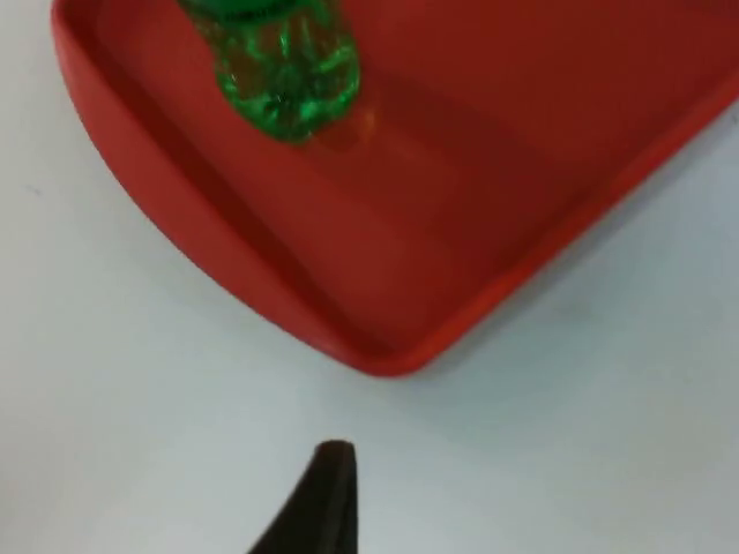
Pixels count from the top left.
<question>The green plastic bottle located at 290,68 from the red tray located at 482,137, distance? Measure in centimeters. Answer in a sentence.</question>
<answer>The green plastic bottle located at 290,68 and the red tray located at 482,137 are 9.2 cm apart.</answer>
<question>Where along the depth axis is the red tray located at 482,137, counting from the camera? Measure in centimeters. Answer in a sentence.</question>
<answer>In camera coordinates, the red tray located at 482,137 has a depth of 32.2 cm.</answer>
